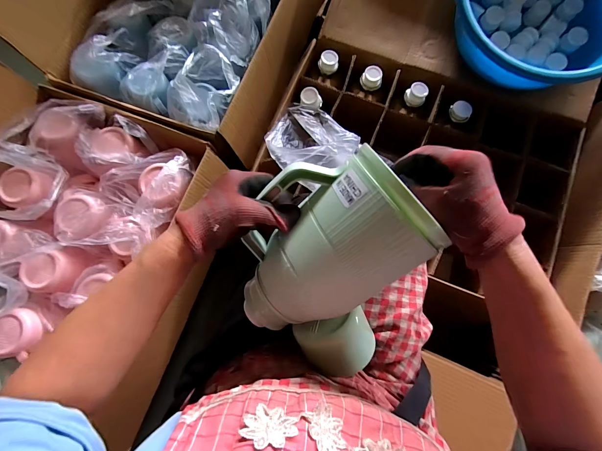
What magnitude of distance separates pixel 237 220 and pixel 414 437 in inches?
9.33

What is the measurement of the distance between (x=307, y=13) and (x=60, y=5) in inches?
21.88

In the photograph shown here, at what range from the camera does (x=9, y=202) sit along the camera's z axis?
1.935 feet

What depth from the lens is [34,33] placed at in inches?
22.68

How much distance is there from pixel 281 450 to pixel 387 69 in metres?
0.777

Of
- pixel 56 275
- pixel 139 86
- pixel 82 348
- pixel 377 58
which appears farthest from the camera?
pixel 377 58

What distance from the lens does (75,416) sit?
0.731 ft

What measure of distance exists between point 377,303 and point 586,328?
470 mm

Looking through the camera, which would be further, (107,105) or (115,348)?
(107,105)

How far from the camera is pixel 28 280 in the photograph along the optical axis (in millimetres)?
568

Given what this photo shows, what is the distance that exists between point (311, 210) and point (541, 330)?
8.36 inches

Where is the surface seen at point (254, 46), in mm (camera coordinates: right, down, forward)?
(-105, -400, 658)

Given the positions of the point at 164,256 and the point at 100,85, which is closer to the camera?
the point at 164,256

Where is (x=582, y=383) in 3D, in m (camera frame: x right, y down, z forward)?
(0.213, 0.120, 0.222)

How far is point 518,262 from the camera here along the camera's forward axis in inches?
9.34

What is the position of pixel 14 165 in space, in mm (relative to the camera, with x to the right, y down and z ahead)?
(-574, -120, 590)

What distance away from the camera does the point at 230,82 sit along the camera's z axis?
587 mm

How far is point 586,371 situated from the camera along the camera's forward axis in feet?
0.737

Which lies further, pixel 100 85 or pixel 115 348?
pixel 100 85

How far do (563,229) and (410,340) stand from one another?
1.722 ft

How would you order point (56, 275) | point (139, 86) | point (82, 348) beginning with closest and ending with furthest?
point (82, 348) → point (56, 275) → point (139, 86)

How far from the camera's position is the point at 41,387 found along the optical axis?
23.0 centimetres

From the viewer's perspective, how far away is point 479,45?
613 millimetres
